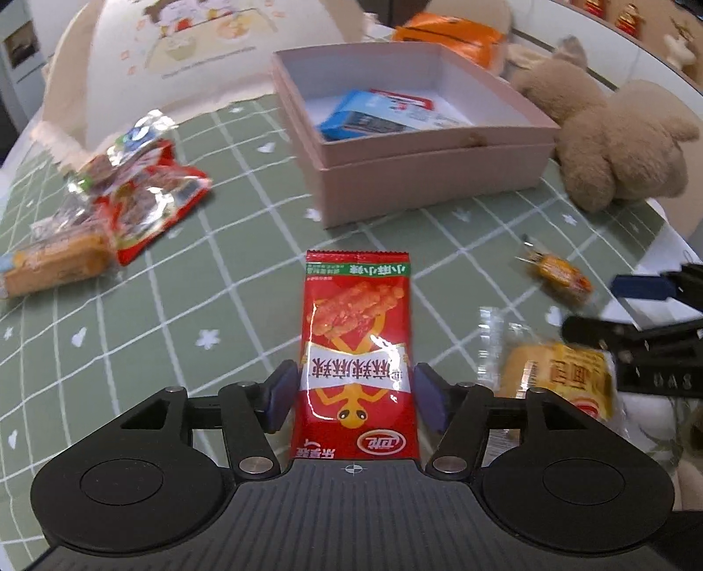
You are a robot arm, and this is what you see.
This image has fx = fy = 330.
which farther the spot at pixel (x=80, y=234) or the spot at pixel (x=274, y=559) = The spot at pixel (x=80, y=234).
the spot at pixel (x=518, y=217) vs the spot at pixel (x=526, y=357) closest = The spot at pixel (x=526, y=357).
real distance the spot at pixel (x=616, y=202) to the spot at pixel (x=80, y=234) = 49.0 centimeters.
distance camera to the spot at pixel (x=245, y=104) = 31.5 centimeters.
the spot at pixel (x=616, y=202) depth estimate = 26.0 centimeters.
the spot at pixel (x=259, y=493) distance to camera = 5.3 centimeters.
